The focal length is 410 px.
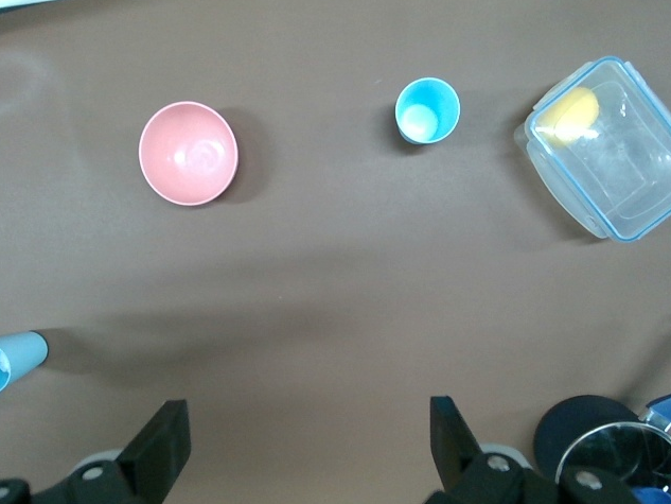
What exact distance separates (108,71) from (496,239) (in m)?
0.607

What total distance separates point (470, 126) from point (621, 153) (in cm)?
18.8

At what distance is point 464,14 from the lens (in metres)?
0.547

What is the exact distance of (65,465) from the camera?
0.670 metres

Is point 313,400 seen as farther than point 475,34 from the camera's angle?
Yes

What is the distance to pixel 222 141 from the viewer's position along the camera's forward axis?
0.565 meters

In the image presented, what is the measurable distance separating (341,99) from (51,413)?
2.209 feet

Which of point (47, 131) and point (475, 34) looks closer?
point (475, 34)

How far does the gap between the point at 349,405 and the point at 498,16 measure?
58.9 centimetres

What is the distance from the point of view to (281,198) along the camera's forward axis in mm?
594

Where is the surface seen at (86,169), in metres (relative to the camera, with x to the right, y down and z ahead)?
(-0.372, -0.123, 0.611)

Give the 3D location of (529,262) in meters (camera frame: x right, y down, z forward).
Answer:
(0.275, 0.015, 0.577)

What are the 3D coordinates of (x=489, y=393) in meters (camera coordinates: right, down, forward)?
(0.228, 0.209, 0.603)

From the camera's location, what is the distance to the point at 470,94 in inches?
21.95

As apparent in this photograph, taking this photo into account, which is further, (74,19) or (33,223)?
(33,223)

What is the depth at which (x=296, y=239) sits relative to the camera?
1.963 feet

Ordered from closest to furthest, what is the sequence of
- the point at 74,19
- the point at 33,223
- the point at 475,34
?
the point at 475,34 → the point at 74,19 → the point at 33,223

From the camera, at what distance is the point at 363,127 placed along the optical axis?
1.883 feet

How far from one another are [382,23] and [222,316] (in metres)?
0.476

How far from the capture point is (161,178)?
1.844 feet

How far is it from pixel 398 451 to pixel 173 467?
22.18 inches

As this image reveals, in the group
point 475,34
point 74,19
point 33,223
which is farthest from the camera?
point 33,223

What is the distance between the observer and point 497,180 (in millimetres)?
568
